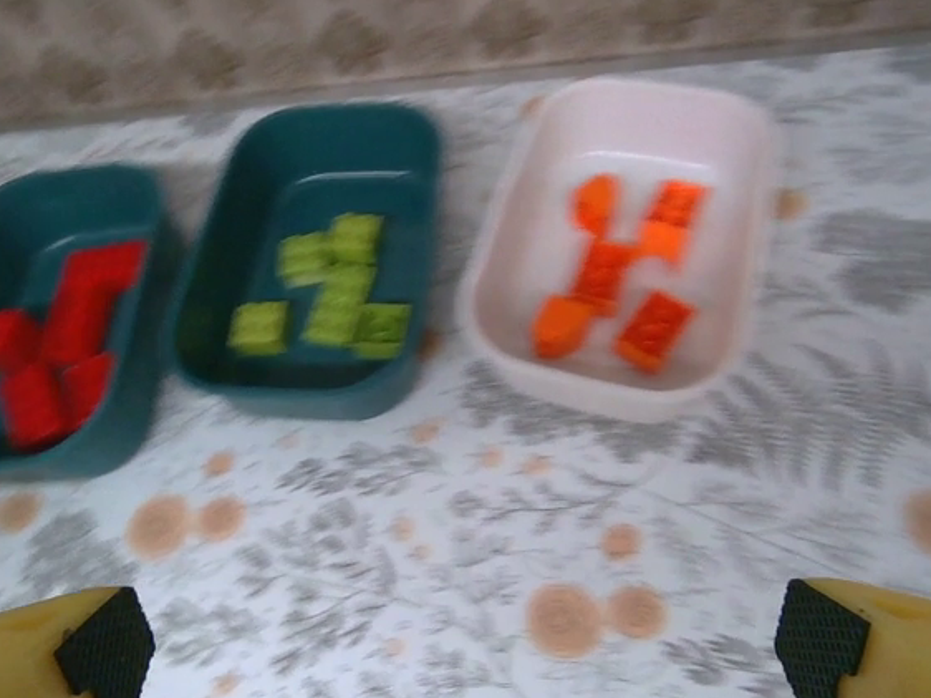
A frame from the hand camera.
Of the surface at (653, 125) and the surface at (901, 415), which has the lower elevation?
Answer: the surface at (901, 415)
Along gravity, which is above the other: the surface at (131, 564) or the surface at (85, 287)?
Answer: the surface at (85, 287)
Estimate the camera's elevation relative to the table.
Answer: approx. 384 mm
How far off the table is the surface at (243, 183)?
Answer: approx. 42 mm
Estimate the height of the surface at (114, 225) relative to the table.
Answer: approx. 19 mm
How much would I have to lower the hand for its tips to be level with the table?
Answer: approx. 286 mm
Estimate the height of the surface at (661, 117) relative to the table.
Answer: approx. 43 mm
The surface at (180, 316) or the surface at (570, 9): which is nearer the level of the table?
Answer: the surface at (570, 9)
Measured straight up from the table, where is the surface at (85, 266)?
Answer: approx. 27 mm
